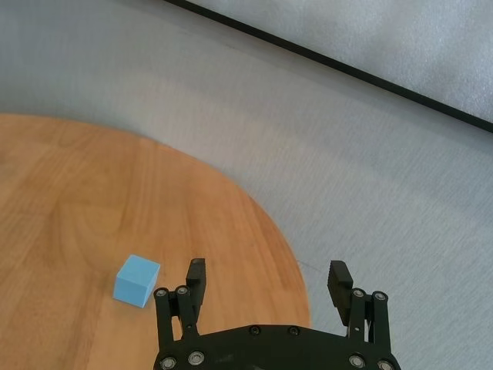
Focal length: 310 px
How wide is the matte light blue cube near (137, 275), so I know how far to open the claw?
~3.4 cm
